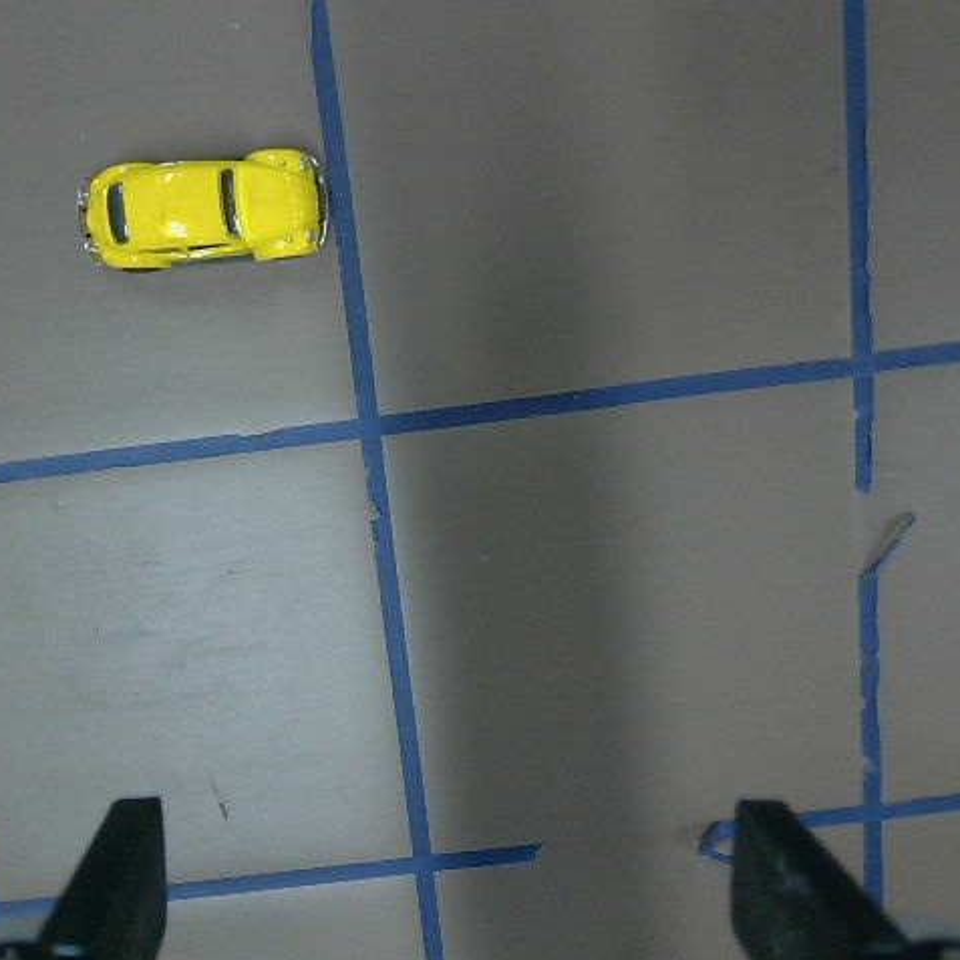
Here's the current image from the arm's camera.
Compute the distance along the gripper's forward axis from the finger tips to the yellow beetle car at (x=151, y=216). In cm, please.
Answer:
about 27.1 cm
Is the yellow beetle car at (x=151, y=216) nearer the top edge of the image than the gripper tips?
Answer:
yes
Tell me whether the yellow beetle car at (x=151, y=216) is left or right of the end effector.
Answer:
left
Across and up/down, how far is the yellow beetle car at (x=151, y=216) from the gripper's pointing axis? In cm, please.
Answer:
11.0 cm to the left / 15.0 cm up
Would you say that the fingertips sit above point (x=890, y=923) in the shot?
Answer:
yes
